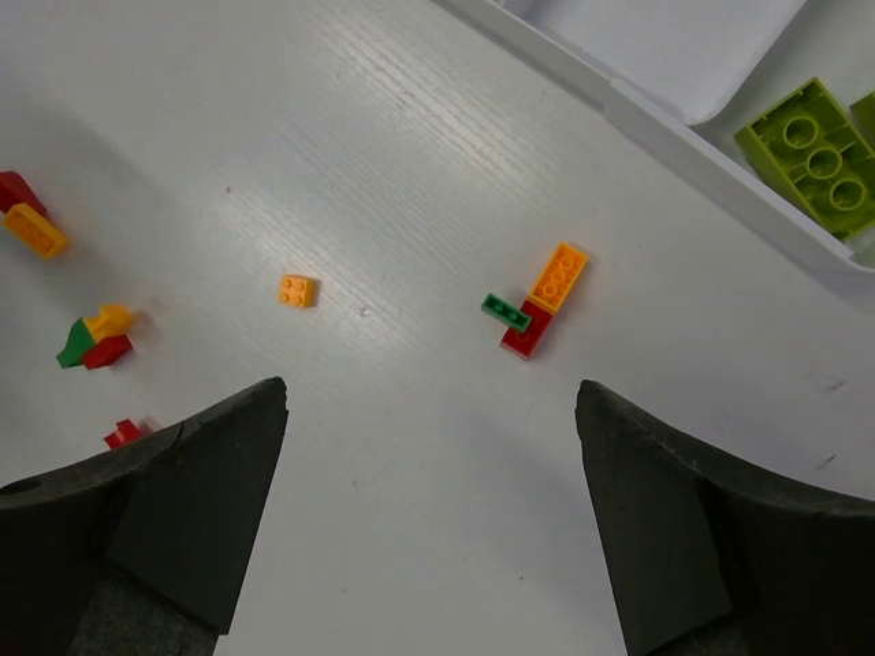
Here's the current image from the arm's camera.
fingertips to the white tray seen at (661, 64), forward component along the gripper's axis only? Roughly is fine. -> Approx. 7 in.
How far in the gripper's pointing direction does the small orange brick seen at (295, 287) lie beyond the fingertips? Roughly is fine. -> Approx. 5 in.
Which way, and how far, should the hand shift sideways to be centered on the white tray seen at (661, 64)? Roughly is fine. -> 4 in to the right.
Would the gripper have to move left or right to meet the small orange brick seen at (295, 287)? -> Left.
